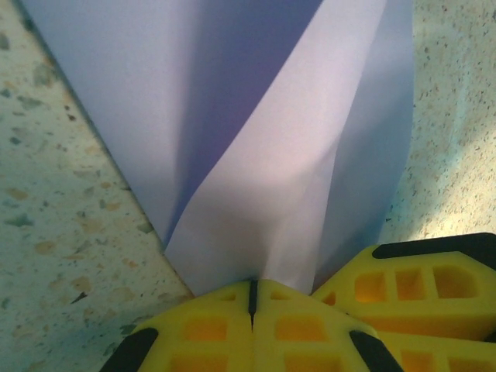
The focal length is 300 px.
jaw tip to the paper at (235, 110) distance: 6 centimeters
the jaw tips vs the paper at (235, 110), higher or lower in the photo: lower
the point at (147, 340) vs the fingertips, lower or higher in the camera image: lower
